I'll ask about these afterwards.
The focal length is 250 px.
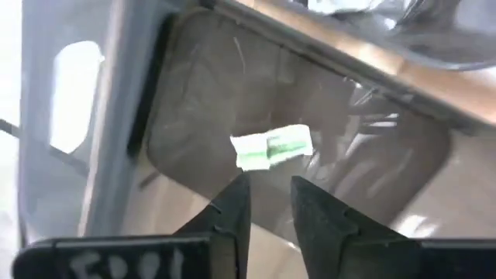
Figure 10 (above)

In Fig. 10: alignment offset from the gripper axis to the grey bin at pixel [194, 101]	left by 47 mm, up by 24 mm
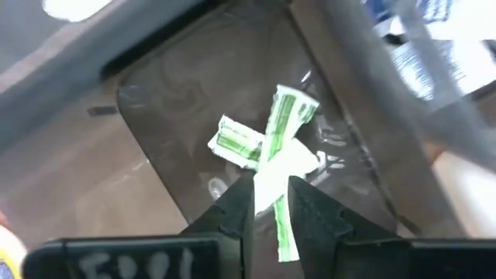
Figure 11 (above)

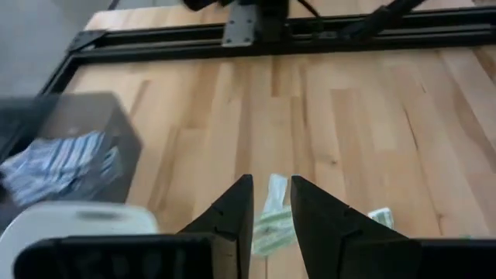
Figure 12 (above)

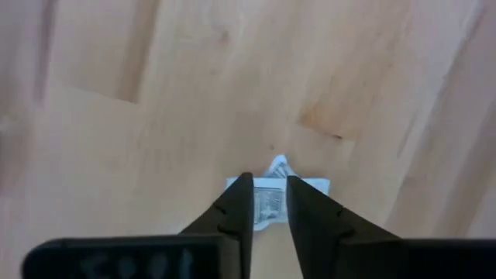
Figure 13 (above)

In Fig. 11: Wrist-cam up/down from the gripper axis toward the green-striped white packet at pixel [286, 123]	up
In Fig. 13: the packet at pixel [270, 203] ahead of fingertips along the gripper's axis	36 mm
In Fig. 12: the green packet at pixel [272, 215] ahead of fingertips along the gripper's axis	137 mm
